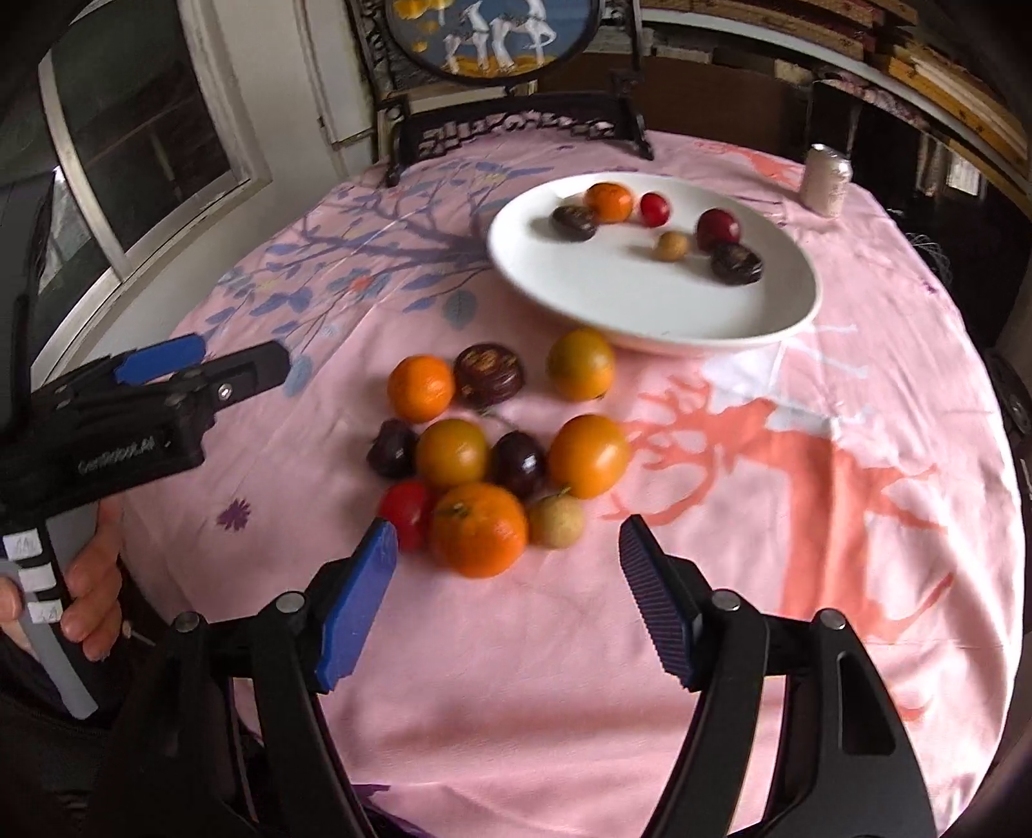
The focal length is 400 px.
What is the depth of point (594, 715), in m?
0.12
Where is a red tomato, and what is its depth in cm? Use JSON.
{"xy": [407, 513], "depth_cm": 16.6}
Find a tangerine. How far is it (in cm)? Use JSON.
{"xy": [479, 529], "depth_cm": 14.8}
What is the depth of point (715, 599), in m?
0.07
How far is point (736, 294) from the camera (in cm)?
25.0
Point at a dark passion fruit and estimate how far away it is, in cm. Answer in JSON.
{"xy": [489, 376], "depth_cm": 21.4}
